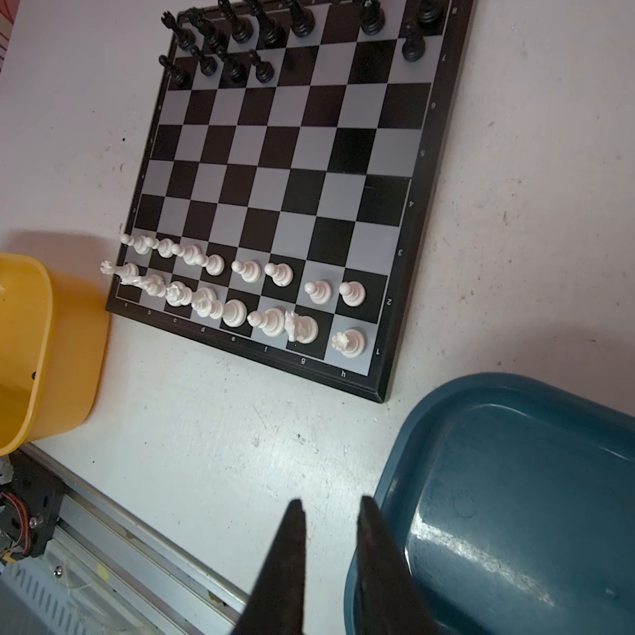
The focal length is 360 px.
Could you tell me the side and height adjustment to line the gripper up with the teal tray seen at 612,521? 6.1 inches to the right / 3.7 inches down.
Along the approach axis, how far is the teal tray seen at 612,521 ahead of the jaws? Around 2.4 inches.
